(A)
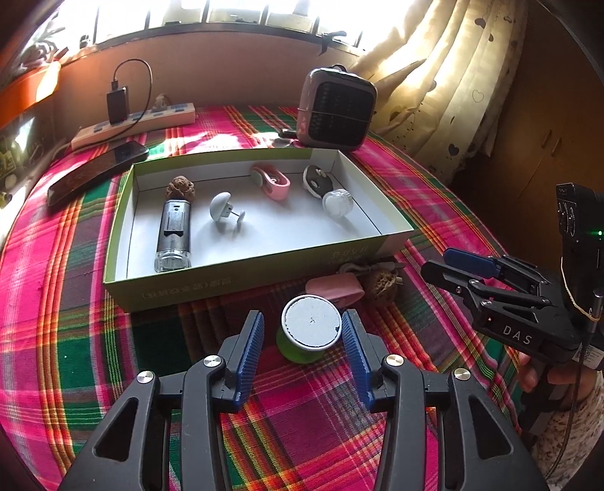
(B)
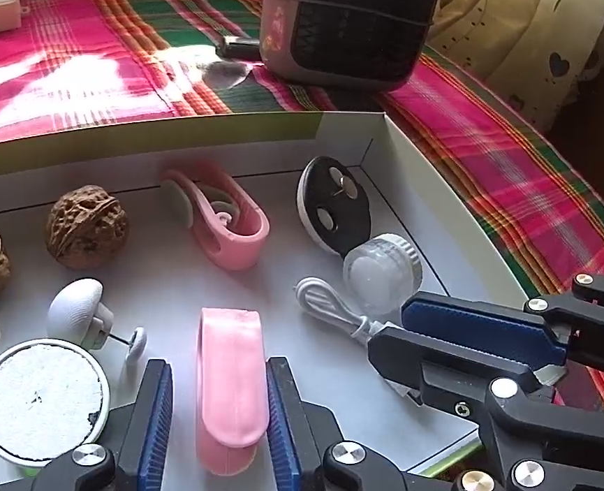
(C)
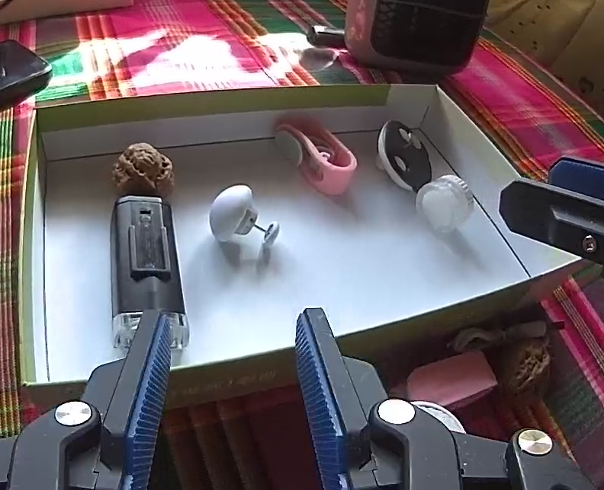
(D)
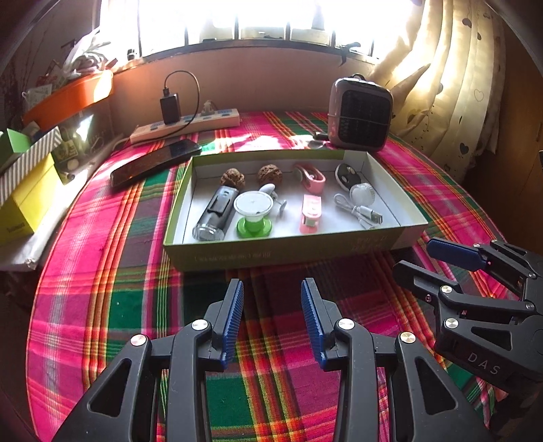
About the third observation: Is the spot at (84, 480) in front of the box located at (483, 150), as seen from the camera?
Yes
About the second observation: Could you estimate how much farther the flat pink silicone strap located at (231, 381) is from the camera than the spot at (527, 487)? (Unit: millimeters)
About 32 mm
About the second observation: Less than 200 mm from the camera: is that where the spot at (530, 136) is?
No
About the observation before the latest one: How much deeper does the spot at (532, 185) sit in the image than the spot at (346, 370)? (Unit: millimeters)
About 45 mm
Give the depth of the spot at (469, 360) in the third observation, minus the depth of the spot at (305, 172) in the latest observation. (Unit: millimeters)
-67 mm
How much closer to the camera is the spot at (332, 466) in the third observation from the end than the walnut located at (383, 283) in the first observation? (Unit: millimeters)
88 mm
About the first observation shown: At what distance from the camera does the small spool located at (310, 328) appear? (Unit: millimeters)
About 120 mm
